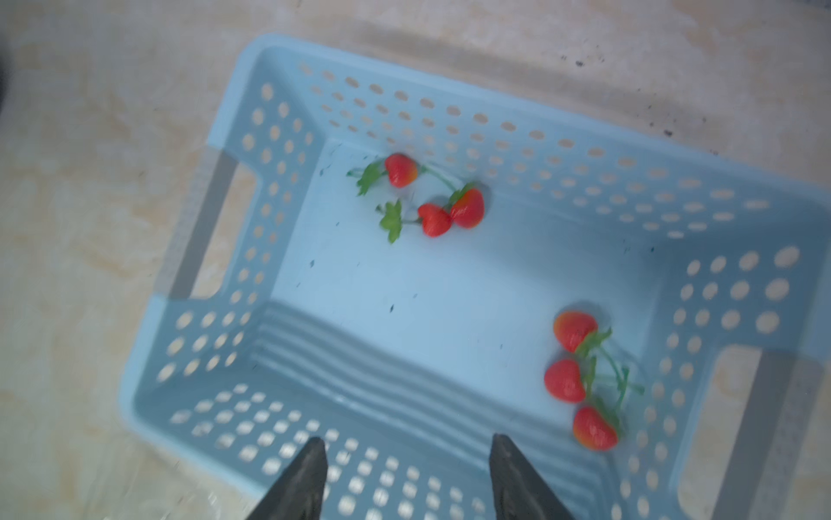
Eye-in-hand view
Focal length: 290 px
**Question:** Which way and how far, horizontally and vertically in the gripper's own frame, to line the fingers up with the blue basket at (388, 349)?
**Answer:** Left: 0.018 meters, down: 0.058 meters

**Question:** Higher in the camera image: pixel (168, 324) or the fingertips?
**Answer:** Pixel (168, 324)

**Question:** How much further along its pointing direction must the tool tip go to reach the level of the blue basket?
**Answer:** About 0.107 meters

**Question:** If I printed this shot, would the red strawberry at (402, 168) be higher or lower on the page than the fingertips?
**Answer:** Higher

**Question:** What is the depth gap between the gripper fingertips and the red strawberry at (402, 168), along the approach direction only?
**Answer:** About 0.160 meters

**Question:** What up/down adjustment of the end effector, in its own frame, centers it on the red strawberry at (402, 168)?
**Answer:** Up: 0.054 meters

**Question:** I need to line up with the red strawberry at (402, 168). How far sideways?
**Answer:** Left: 0.008 meters

